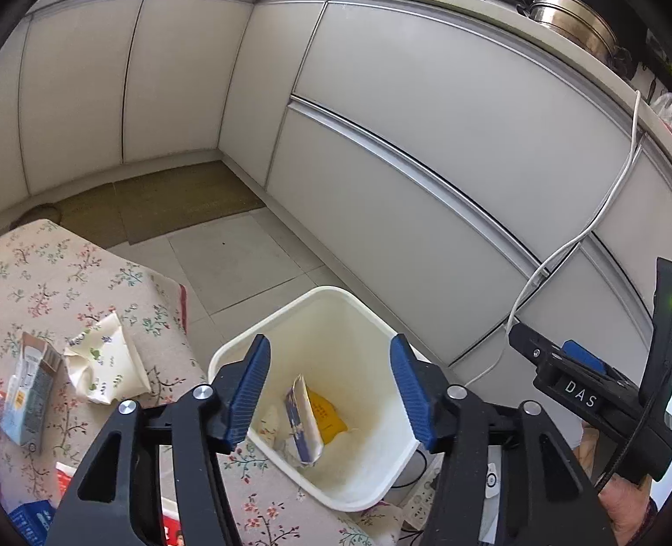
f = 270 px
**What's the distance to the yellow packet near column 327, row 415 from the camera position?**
About 47.7 cm from the camera.

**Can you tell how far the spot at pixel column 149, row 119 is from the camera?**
Approximately 64.1 cm.

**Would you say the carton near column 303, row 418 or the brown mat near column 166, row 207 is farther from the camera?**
The brown mat, I'd say.

